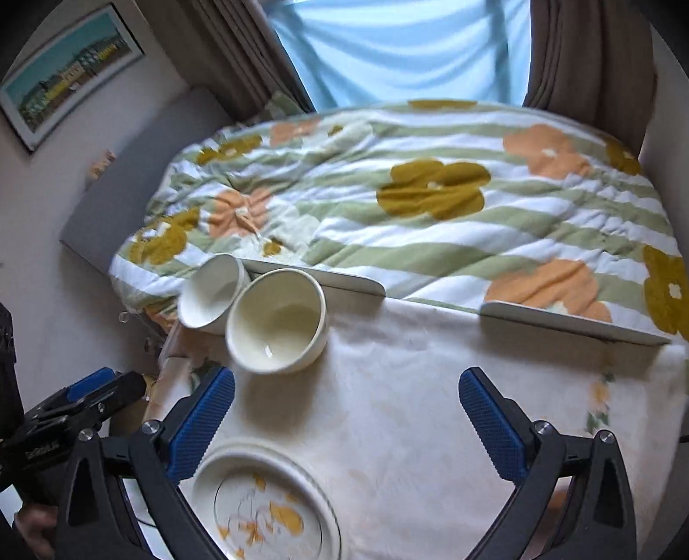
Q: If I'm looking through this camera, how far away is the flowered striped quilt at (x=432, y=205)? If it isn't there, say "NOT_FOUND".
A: 56.7 cm
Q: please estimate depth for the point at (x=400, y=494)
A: 18.0 cm
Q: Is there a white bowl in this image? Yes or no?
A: yes
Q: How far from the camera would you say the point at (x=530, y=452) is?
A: 5.2 cm
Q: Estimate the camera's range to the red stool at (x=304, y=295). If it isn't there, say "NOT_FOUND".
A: NOT_FOUND
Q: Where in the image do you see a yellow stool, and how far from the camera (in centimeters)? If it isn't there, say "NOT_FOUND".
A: NOT_FOUND
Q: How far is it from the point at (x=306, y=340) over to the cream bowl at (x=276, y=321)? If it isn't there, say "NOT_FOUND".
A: 4.5 cm
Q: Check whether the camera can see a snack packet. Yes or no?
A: no
